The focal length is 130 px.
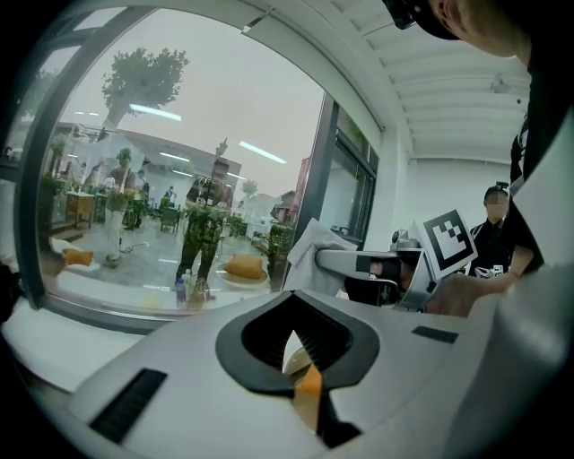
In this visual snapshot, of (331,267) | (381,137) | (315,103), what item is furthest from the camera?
(381,137)

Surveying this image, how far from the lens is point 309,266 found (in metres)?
0.183

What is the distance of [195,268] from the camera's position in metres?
0.676

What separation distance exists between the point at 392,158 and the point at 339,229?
1103 millimetres

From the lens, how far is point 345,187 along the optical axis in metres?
1.182

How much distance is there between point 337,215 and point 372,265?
1.111m

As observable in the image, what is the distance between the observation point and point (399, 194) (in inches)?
49.32

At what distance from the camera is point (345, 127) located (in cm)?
93.2

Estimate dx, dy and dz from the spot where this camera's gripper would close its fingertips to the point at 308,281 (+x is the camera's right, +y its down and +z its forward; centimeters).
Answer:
(1.8, 2.4, 6.7)

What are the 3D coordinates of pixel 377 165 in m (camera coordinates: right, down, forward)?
(1.047, -0.725, 1.365)

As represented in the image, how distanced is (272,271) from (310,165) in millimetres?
810

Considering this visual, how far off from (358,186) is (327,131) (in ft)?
2.247

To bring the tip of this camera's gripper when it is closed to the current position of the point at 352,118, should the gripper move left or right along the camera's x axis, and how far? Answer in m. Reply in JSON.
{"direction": "right", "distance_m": 0.535}

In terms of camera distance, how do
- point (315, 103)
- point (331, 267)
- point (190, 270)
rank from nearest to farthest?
1. point (331, 267)
2. point (190, 270)
3. point (315, 103)

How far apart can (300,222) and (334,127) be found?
29.78 inches

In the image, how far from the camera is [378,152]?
1271 millimetres

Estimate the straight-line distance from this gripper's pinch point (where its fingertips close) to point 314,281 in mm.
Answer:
81

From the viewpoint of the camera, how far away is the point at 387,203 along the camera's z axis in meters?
1.279

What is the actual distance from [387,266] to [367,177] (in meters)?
1.512

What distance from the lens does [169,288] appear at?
586mm

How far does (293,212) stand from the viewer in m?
0.947

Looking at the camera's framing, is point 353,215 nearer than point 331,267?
No

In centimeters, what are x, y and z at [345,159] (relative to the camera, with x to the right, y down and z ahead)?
(49.5, -58.8, 106.2)

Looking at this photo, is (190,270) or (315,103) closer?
(190,270)

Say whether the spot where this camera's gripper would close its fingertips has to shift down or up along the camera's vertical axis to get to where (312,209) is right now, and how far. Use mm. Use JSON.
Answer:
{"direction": "up", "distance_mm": 163}

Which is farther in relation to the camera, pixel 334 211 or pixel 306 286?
pixel 334 211

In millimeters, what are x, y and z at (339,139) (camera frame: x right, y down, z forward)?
(389, -671, 904)
